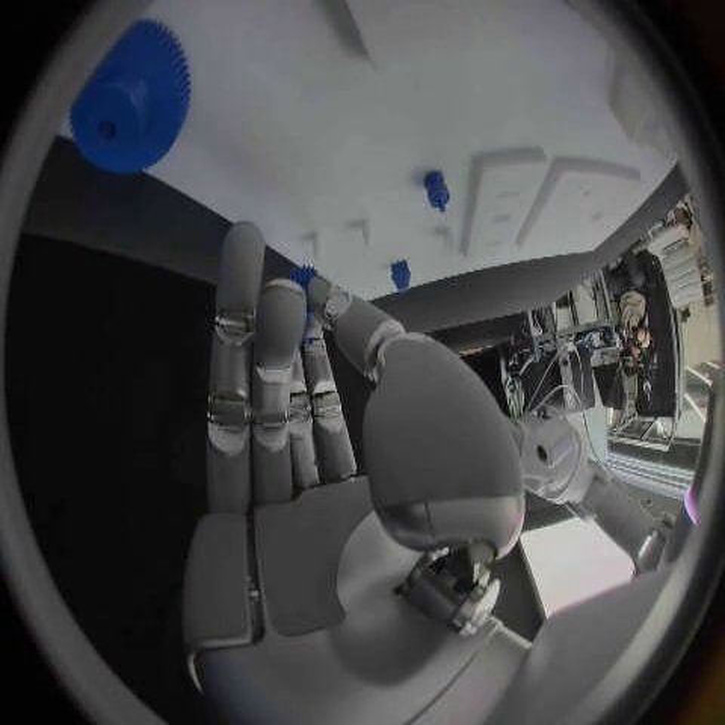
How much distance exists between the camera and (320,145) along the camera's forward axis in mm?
81

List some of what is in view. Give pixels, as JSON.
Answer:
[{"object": "blue gear", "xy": [129, 101]}]

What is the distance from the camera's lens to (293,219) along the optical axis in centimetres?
12.9

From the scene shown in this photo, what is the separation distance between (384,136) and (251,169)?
0.073 meters

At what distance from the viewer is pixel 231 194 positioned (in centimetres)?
9.3

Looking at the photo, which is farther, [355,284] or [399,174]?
[355,284]

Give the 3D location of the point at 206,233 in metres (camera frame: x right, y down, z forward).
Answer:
(-0.116, -0.079, 0.119)

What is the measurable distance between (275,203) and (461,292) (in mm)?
316

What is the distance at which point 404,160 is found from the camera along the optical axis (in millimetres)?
94

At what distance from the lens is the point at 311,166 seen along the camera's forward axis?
0.303 feet

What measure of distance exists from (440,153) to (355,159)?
0.162 ft

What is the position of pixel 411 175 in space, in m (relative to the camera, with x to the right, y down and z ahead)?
(0.034, -0.094, 0.105)

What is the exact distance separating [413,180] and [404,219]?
0.037 metres

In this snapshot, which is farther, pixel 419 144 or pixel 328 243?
pixel 328 243

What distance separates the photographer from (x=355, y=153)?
0.088m

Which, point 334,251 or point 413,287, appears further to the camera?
point 413,287

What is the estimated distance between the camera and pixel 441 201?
105mm

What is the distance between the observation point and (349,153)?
88mm
